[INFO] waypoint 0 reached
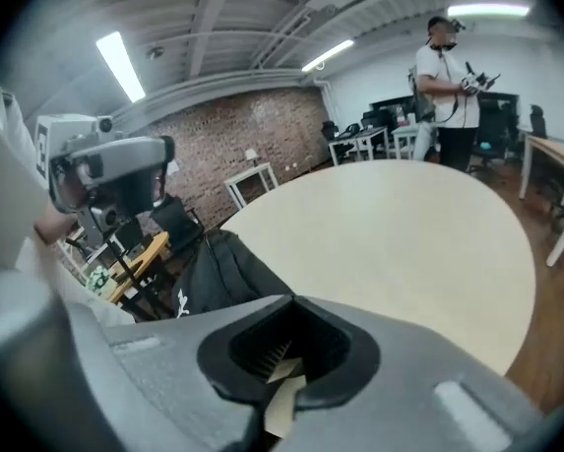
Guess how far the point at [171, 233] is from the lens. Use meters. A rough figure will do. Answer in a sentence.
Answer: The depth is 2.1 m.
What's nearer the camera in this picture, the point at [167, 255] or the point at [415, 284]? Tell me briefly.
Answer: The point at [415, 284], it seems.
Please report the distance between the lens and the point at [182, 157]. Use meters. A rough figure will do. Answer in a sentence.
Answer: It's roughly 2.3 m from the lens.
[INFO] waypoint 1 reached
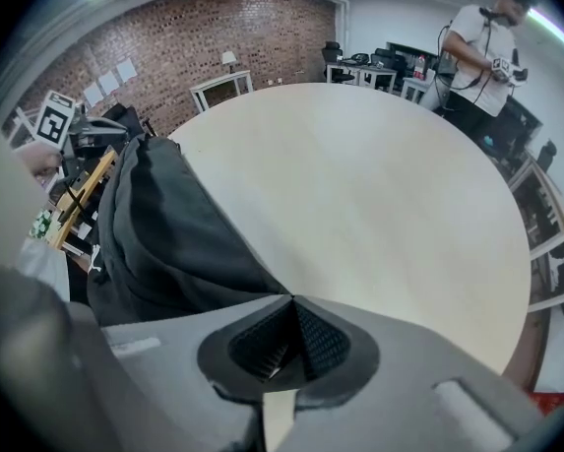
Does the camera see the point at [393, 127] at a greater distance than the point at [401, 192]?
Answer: yes
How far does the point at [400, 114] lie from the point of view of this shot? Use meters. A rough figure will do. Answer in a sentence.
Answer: It's roughly 0.3 m from the lens.
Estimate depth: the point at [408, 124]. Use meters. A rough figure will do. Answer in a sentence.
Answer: I'd say 0.3 m.
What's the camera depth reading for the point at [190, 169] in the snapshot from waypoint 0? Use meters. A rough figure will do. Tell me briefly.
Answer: 2.5 m.
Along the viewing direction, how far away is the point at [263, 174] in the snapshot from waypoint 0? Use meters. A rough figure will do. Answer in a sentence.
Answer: It's roughly 3.3 m from the lens.
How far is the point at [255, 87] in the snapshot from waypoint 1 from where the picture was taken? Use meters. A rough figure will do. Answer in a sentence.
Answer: The camera is 2.2 m from the point at [255, 87] in the snapshot from waypoint 1.
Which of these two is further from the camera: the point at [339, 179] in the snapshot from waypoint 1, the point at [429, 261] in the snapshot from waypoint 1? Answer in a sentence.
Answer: The point at [339, 179] in the snapshot from waypoint 1 is more distant.
